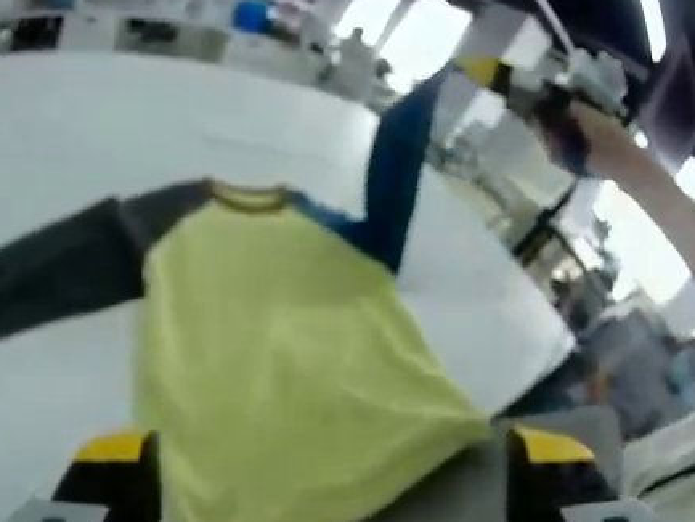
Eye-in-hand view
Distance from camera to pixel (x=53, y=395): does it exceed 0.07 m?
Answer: yes
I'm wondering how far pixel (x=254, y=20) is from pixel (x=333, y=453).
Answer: 2.631 m
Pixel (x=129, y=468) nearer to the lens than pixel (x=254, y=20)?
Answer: yes
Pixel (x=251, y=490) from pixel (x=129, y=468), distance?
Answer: 0.172 m
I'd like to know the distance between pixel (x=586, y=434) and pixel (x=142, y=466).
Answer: 0.358 m
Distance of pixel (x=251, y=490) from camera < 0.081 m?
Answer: no
